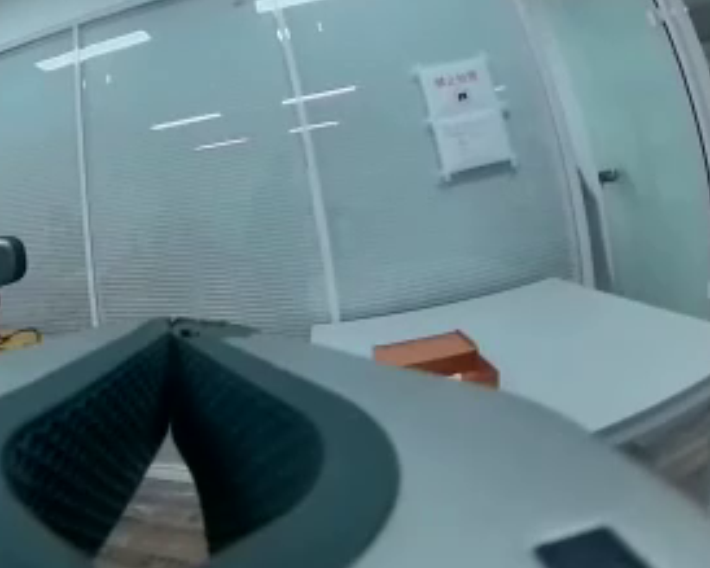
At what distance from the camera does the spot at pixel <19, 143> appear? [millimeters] Maybe 1433 millimeters.
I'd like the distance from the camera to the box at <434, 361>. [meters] 1.094 meters, roughly.
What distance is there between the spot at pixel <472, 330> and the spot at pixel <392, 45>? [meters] Roughly 1.179 meters.
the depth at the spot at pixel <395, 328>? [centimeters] Somewhere near 160.3 centimeters.
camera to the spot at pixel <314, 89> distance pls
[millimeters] Maybe 1588 millimeters.
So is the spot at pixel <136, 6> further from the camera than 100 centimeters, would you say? Yes.
